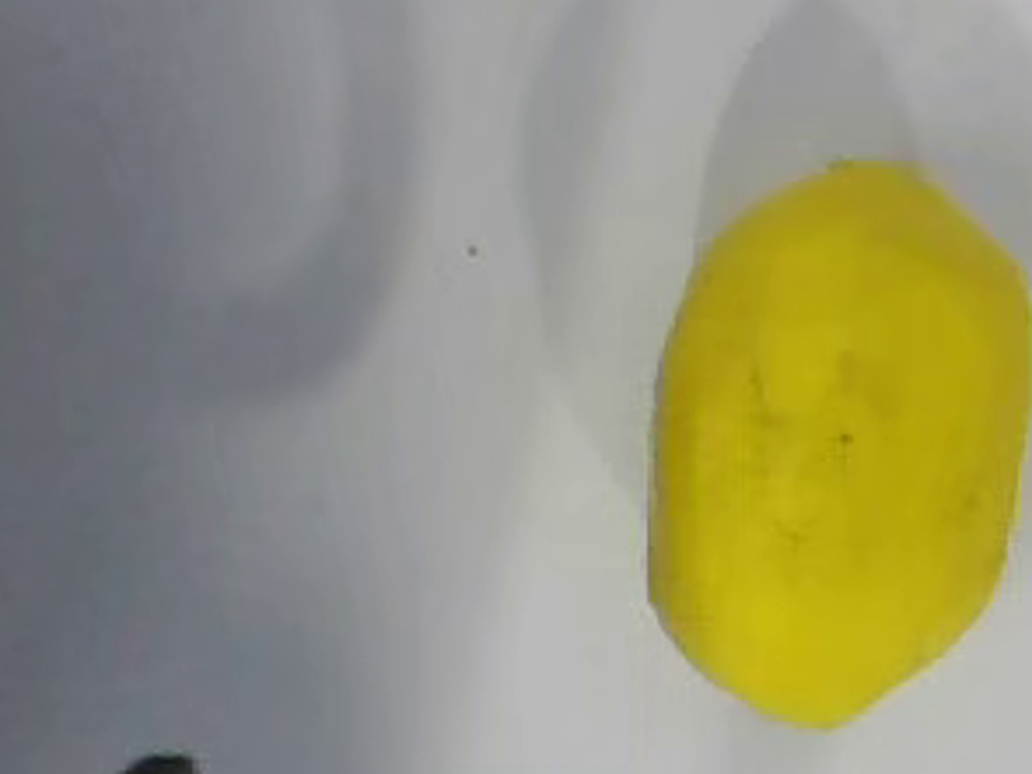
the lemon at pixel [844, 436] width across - 4.4 cm
